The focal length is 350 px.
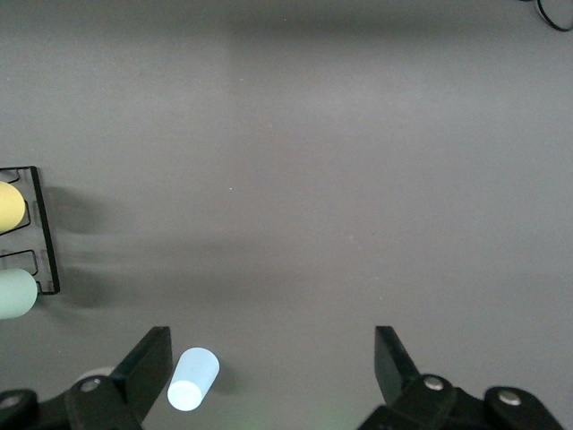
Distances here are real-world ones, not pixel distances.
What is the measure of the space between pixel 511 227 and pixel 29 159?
0.809 metres

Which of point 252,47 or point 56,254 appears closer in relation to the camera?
point 252,47

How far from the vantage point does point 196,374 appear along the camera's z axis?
0.572m

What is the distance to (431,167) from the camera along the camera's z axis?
0.554 metres

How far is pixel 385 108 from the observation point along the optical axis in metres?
0.537

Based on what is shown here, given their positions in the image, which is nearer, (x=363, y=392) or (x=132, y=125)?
(x=132, y=125)

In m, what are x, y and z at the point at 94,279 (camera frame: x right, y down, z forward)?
(-0.346, 0.113, 0.611)

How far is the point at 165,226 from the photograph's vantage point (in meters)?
0.586

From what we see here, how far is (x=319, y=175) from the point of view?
0.561m

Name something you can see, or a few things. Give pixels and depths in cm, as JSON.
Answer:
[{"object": "light blue cup", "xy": [193, 378], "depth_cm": 56.4}, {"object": "rack", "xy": [42, 235], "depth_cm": 59.6}]

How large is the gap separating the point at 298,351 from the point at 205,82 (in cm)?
48.6

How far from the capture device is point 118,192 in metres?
0.576

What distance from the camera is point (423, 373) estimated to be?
63.4 centimetres

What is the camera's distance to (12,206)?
1.652 feet

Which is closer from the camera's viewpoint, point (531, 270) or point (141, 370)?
point (141, 370)

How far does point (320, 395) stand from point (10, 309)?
528 millimetres

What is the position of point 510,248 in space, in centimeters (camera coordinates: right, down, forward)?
(37.4, 5.4, 57.9)

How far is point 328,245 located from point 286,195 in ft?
0.361
